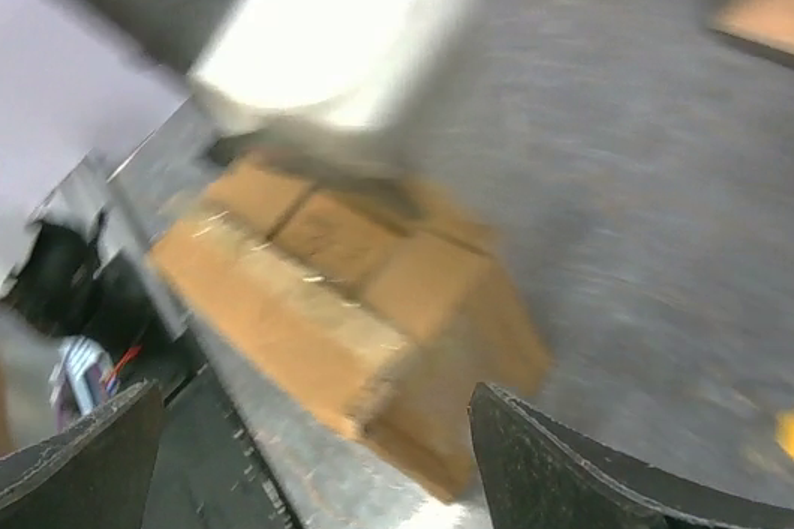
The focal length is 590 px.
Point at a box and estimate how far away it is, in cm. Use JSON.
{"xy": [364, 292], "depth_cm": 28.3}
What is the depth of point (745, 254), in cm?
34.0
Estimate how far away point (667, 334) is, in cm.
34.2
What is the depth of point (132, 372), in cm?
54.4
